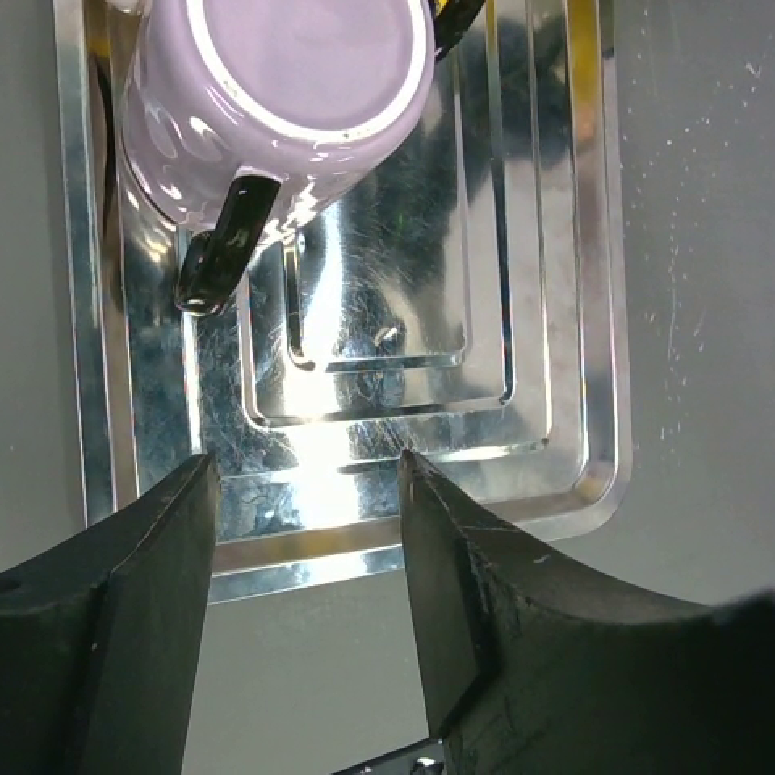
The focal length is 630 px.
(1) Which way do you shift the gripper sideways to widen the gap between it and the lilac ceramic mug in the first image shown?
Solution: right
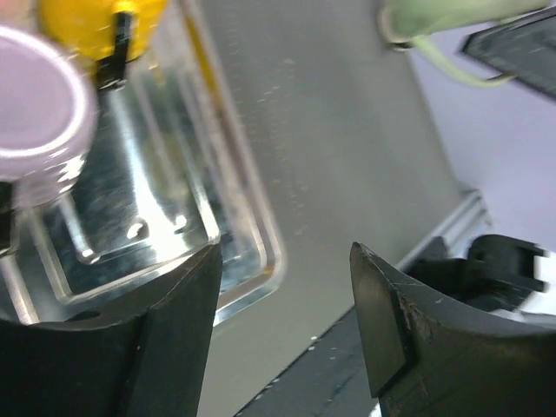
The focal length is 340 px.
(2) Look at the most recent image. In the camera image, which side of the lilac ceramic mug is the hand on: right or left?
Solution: right
